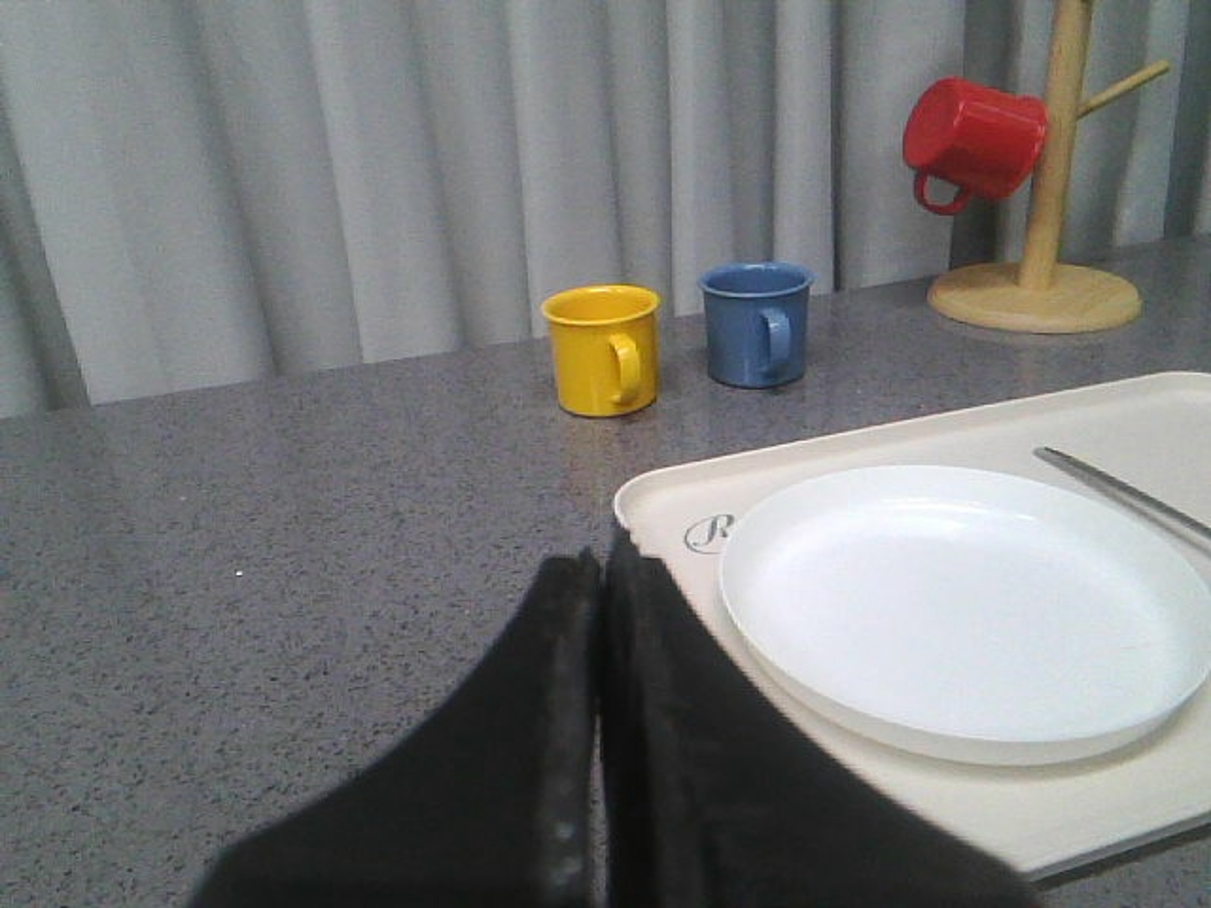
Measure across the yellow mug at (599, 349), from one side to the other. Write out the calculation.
True size ≈ 6.8 cm
Edge pixels: (553, 349), (657, 349)
Apparent size = 657 - 553 = 104 px
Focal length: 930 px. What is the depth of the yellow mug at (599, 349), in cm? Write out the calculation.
Depth = focal length * true size / apparent size = 930 * 6.8 / 104 = 60.8 cm
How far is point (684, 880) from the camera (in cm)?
6.5
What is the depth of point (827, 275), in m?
0.826
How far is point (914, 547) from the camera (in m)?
0.437
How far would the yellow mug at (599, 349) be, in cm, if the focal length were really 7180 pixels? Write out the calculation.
Depth = focal length * true size / apparent size = 7180 * 6.8 / 104 = 469.5 cm
